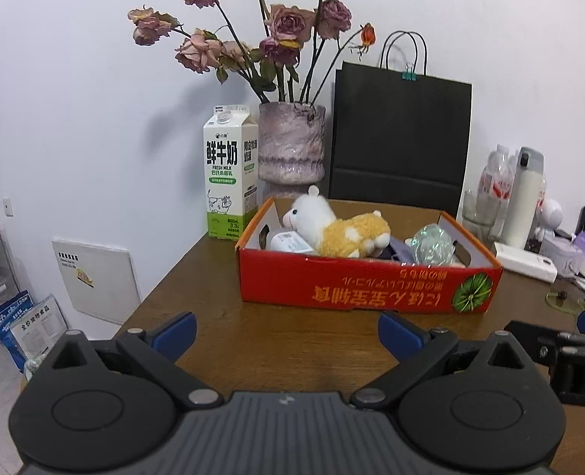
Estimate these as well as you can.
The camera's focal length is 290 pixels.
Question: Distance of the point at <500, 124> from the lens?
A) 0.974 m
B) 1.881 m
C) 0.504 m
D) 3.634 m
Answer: C

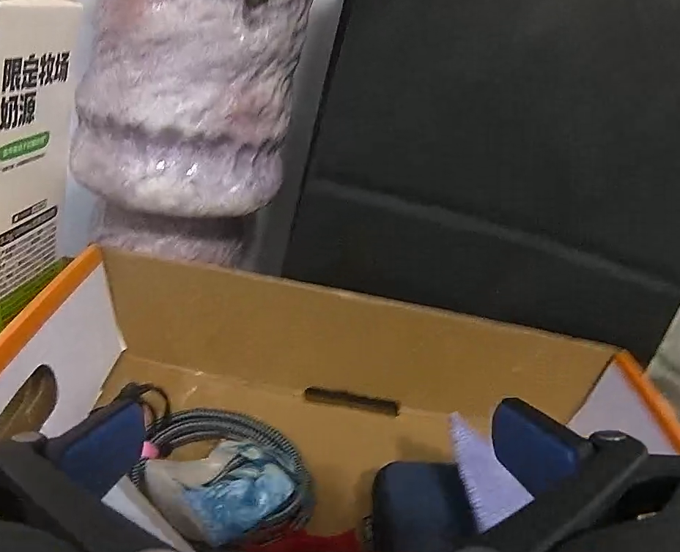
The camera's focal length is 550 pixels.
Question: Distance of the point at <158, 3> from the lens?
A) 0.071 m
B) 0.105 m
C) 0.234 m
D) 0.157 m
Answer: C

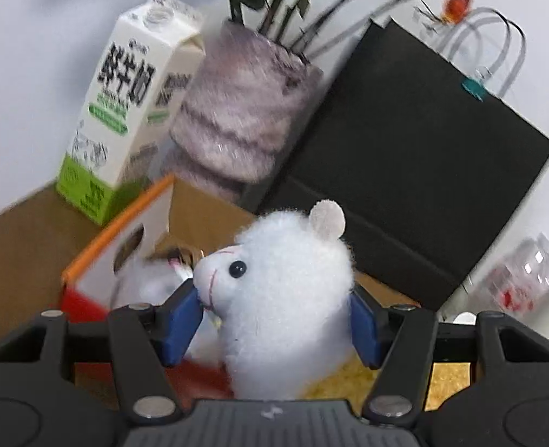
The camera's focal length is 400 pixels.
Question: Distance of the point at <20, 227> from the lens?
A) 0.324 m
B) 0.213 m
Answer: A

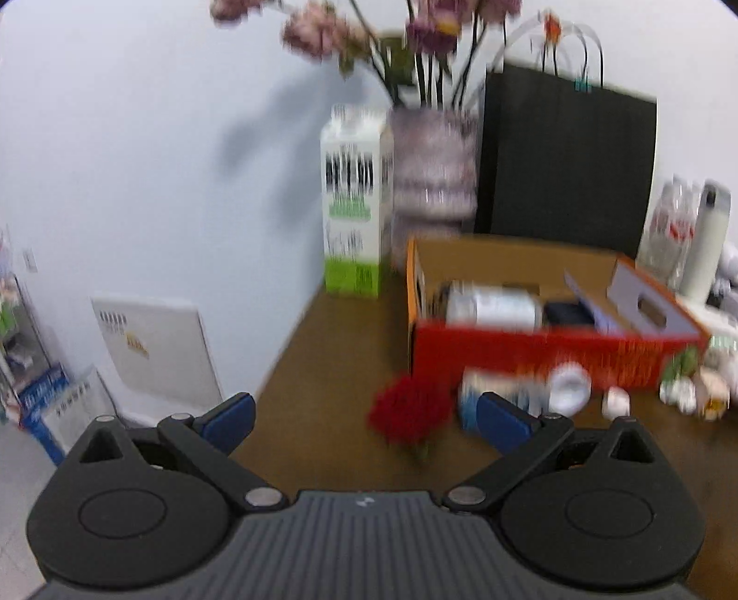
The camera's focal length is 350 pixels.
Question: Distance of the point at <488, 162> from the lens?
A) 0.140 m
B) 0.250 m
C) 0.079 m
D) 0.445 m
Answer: D

